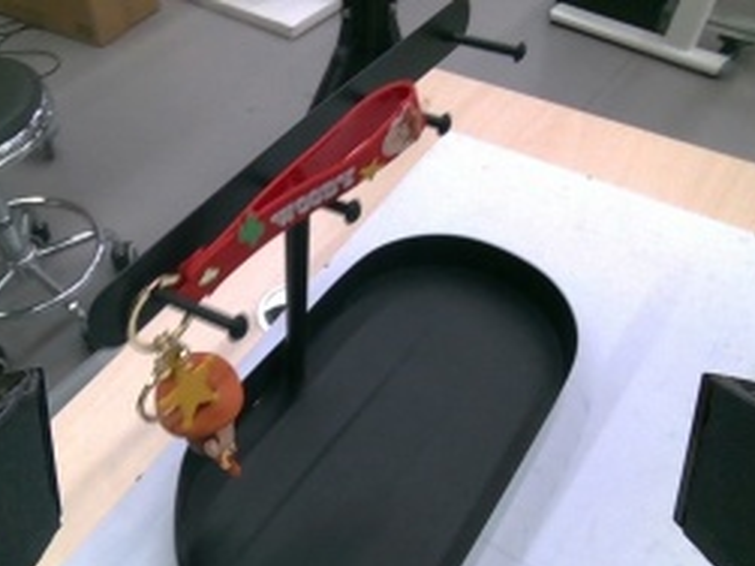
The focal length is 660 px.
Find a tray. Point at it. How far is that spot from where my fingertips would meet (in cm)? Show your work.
Where the fingertips would meet: pixel (356, 404), depth ≈ 11.4 cm
Tray: pixel (413, 453), depth ≈ 38.2 cm
Forward = object depth - fingertip depth = 38.2 - 11.4 = 26.8 cm
Right of the fingertips ≈ 5.6 cm
Down from the fingertips ≈ 4.6 cm
Straight-line distance = √(forward² + right² + down²) = √(26.8² + 5.6² + 4.6²) = 27.8 cm
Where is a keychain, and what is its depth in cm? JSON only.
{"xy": [293, 188], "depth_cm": 22.4}
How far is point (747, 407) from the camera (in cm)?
8.4
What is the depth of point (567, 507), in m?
0.358
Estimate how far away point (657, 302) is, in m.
0.441
